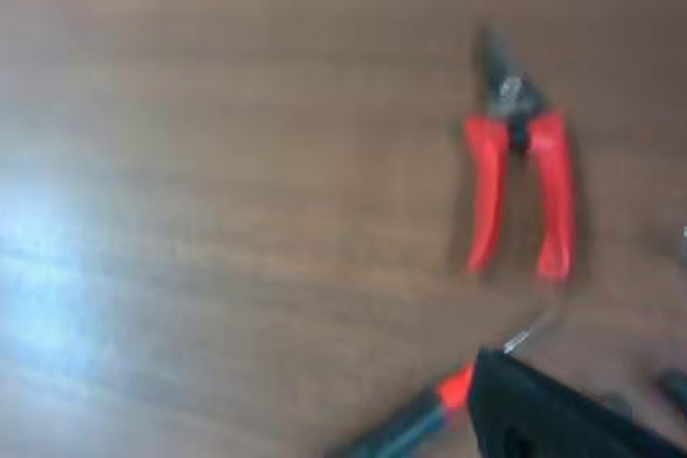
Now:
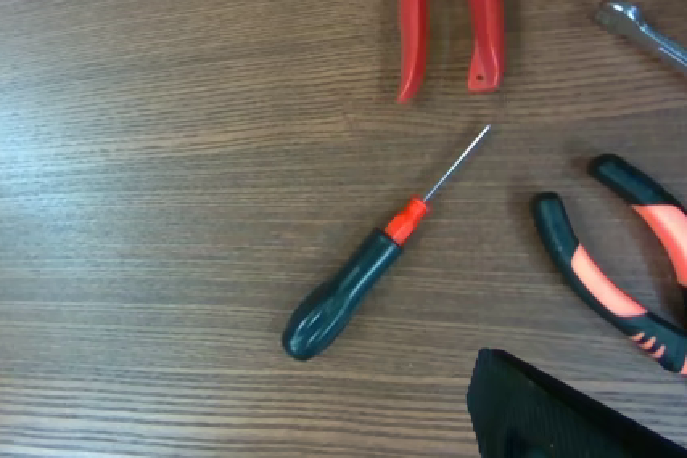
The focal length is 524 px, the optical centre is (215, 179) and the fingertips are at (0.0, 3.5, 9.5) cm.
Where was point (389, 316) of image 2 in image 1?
out of view
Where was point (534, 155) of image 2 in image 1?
[598, 353]
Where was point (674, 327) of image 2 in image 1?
out of view
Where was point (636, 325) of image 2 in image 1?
out of view
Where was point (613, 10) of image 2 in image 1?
[682, 237]
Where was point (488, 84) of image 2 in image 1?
[556, 273]
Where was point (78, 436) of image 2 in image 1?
out of view
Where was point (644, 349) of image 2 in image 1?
out of view
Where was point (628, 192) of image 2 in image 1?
out of view
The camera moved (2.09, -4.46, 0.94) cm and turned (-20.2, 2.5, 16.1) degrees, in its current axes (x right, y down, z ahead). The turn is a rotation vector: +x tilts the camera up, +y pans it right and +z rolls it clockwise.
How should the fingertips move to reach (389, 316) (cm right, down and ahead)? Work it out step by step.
Match in image 1: out of view, so can't triangulate
Depth: about 25.9 cm
Right of the camera = (x - centre x) * depth / focal length = (389 - 215) * 25.9 / 524 = 8.6 cm
Down from the camera = (y - centre y) * depth / focal length = (316 - 179) * 25.9 / 524 = 6.8 cm
Offset = (right, down, depth) - fingertips = (8.6, 6.8, 25.9) - (0.0, 3.5, 9.5) = (8.6, 3.3, 16.4) cm
Is that point where the fingertips would close? no
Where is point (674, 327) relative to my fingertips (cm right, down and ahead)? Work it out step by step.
Match in image 1: out of view, so can't triangulate
Depth: about 21.6 cm
Right of the camera: about 19.2 cm
Down from the camera: about 6.2 cm
Offset = (right, down, depth) - fingertips = (19.2, 6.2, 21.6) - (0.0, 3.5, 9.5) = (19.2, 2.7, 12.1) cm
Is that point where the fingertips would close? no
